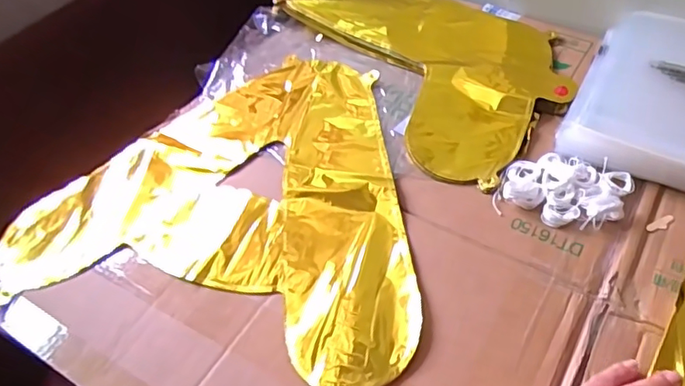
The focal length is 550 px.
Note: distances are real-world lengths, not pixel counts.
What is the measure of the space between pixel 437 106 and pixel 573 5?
0.241 meters

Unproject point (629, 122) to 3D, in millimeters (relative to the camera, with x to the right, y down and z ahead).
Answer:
(267, -65, 475)

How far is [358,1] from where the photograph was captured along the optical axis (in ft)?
2.394

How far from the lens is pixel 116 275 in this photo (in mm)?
525

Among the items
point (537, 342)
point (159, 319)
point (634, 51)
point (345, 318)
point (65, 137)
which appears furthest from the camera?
point (65, 137)

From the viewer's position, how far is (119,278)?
20.48 inches

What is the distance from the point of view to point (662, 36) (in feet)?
1.757

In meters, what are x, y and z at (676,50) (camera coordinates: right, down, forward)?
(0.350, -0.149, 0.525)

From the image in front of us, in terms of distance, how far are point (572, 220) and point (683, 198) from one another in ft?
0.344

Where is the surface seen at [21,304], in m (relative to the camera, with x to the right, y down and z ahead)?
(-0.277, 0.097, 0.539)

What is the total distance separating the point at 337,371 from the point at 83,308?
0.243m

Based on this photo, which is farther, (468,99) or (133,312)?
(468,99)

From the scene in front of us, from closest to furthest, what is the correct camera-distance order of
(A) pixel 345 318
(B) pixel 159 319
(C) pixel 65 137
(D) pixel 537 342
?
(D) pixel 537 342 → (A) pixel 345 318 → (B) pixel 159 319 → (C) pixel 65 137

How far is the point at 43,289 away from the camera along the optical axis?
540 millimetres

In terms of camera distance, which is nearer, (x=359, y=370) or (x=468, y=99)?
(x=359, y=370)

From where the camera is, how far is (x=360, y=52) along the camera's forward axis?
665mm

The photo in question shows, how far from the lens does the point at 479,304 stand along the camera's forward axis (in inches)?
16.84

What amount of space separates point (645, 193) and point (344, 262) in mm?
274

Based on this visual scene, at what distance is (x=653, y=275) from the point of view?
1.344ft

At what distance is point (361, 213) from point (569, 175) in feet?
0.632

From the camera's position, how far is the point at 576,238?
445 mm

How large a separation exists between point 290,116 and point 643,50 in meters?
0.383

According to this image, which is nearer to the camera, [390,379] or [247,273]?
[390,379]
